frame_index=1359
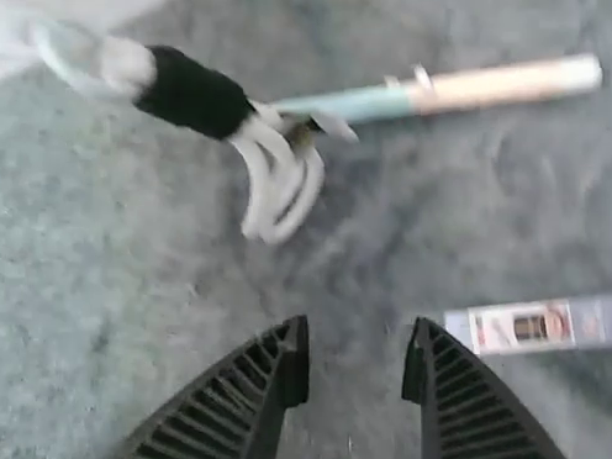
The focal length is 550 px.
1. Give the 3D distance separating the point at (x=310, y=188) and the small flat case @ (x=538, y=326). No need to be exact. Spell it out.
Ten centimetres.
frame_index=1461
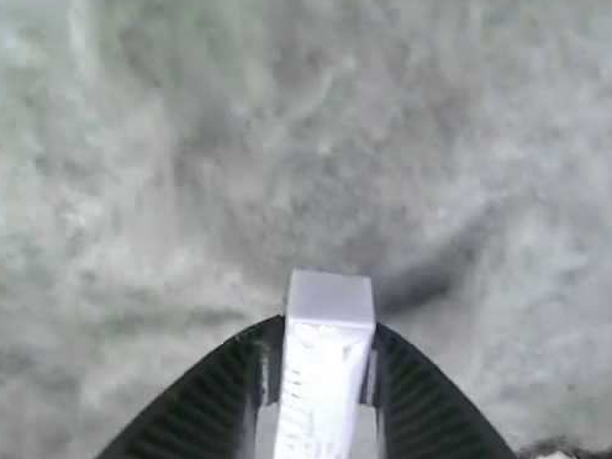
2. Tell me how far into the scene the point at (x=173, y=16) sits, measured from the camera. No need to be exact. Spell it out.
Ten centimetres.
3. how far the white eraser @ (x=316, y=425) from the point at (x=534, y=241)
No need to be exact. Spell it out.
Seven centimetres.
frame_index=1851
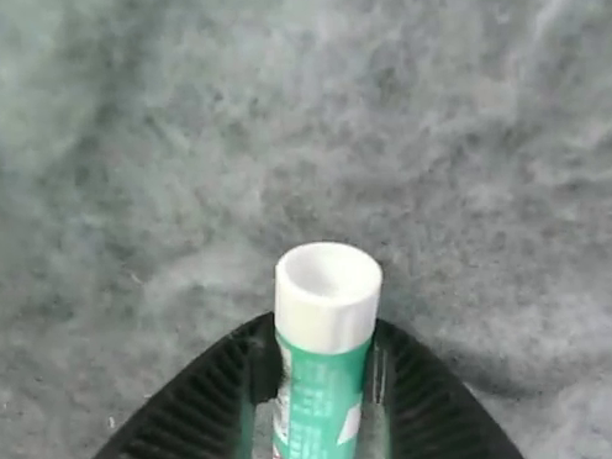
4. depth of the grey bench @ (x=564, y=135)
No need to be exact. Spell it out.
Ten centimetres.
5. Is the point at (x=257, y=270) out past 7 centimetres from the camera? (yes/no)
Yes.
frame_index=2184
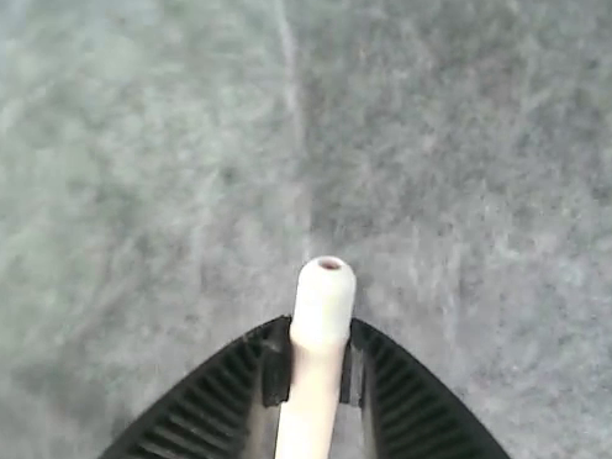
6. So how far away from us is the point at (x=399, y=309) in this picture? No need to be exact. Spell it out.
Fifteen centimetres.
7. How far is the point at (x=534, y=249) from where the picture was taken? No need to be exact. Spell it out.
Fourteen centimetres.
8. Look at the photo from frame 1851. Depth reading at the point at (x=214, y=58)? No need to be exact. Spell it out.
Ten centimetres.
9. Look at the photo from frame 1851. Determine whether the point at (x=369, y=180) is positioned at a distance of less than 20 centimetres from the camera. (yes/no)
Yes.
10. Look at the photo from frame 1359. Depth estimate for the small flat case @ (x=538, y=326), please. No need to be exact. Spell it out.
Twenty centimetres.
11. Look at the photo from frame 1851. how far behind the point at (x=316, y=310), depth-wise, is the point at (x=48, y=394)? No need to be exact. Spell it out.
Four centimetres.
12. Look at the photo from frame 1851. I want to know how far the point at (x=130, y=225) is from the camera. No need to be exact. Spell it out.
Twelve centimetres.
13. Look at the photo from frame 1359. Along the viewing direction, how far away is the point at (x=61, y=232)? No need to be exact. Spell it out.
Twenty-eight centimetres.
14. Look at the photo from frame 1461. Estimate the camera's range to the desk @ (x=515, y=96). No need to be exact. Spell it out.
Twelve centimetres.
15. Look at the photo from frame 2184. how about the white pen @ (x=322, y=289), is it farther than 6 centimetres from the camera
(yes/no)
Yes.
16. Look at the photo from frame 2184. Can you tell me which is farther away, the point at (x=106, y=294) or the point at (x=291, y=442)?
The point at (x=106, y=294).
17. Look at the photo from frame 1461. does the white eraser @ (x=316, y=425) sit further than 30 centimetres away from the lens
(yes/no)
No.
